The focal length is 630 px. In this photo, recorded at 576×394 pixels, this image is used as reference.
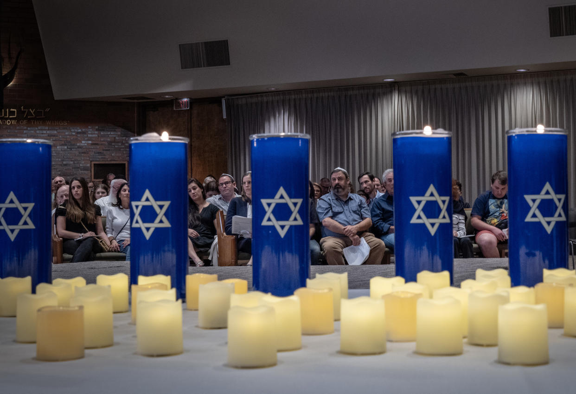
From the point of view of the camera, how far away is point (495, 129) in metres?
9.91

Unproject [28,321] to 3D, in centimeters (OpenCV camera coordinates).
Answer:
(-45, 22, 109)

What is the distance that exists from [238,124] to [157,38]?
7.67ft

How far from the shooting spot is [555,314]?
114 centimetres

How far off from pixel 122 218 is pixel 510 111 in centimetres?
649

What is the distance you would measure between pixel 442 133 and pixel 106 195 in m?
7.45

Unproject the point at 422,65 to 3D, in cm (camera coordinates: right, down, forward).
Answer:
(193, -189, 901)

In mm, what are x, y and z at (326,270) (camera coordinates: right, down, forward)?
(127, 243, 2090)

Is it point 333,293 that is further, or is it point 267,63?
point 267,63

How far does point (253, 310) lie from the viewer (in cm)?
90

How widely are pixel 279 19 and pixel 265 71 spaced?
908 millimetres

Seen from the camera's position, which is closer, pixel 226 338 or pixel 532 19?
pixel 226 338

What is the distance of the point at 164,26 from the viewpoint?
9758mm

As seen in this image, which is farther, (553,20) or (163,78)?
(163,78)

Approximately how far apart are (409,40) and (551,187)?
313 inches

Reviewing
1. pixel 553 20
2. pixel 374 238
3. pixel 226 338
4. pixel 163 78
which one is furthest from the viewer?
pixel 163 78

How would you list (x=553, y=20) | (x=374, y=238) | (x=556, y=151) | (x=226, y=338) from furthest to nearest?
(x=553, y=20) → (x=374, y=238) → (x=556, y=151) → (x=226, y=338)

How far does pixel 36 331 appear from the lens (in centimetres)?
104

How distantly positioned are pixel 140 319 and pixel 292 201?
0.47 metres

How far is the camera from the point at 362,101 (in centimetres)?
1066

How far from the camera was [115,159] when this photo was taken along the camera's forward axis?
12328 millimetres

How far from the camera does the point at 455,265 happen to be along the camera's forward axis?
2160mm

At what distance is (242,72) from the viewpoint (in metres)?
9.92
